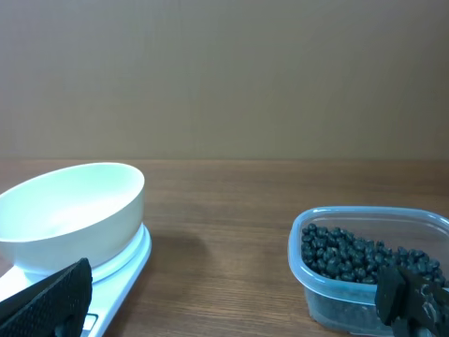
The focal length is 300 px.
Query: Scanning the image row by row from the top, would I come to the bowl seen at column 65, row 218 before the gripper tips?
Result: Yes
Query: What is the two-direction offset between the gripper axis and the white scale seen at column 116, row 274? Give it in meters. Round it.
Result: Left: 0.13 m, then down: 0.17 m
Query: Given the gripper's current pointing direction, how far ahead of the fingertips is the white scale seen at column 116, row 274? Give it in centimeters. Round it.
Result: Around 18 cm
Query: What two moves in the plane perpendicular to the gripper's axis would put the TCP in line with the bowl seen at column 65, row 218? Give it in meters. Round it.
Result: Left: 0.23 m, then down: 0.15 m
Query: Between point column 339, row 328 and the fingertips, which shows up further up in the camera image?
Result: The fingertips
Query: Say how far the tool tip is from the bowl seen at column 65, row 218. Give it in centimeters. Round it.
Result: Around 37 cm
